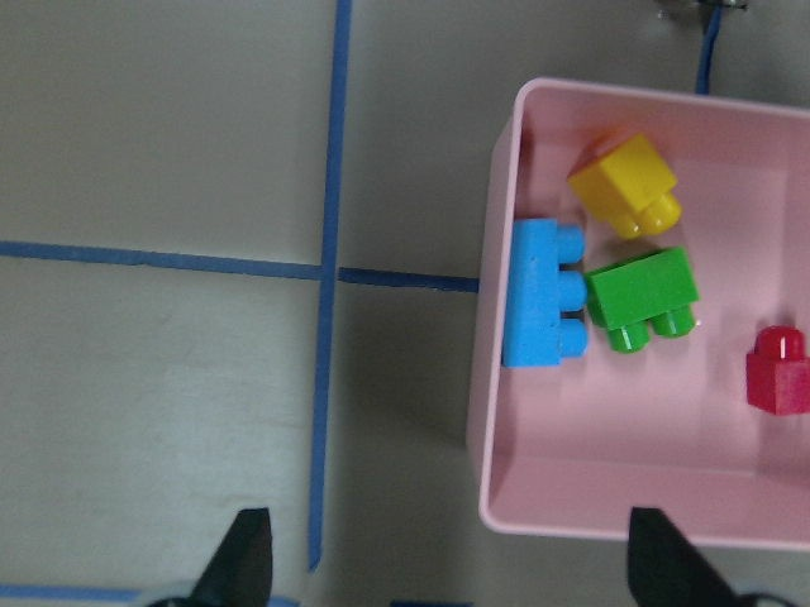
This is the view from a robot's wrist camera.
Q1. Is the red block at (777, 366) to your left, gripper-wise?
A1. no

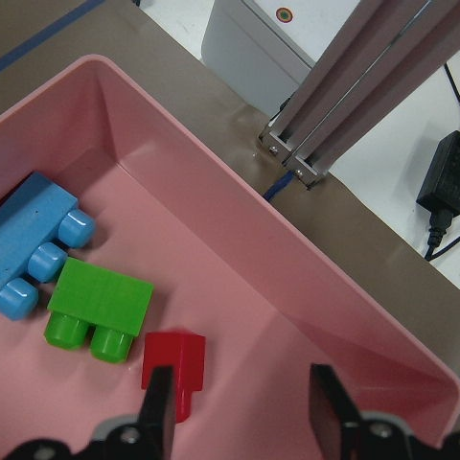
Q2. Is the red block at (178, 349) to your left, gripper-wise?
A2. yes

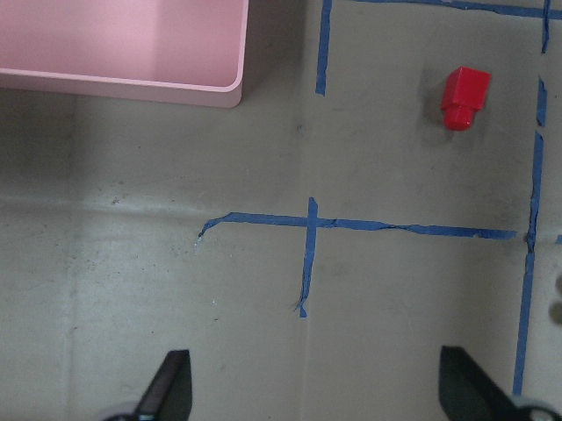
Q3. Is the red block at (467, 83) to your left, gripper-wise?
A3. no

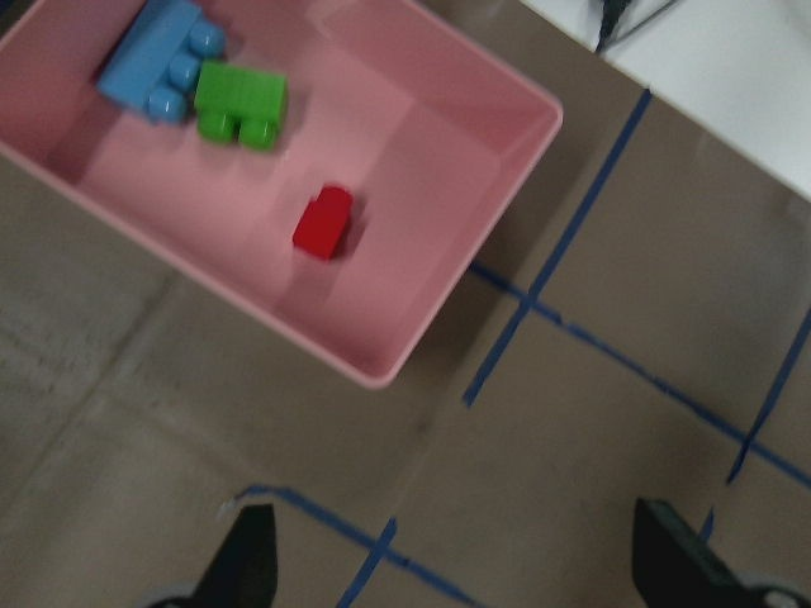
Q4. Is the red block at (325, 218) to your left, gripper-wise?
A4. yes

